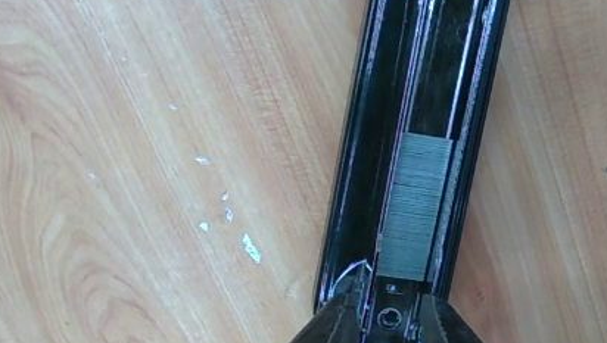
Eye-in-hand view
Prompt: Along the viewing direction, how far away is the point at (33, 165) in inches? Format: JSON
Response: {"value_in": 6.9}

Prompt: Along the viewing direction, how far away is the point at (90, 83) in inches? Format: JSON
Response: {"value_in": 6.7}

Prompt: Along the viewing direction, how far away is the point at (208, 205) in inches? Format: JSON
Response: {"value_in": 6.9}

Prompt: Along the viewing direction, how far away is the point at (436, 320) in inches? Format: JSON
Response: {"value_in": 4.6}

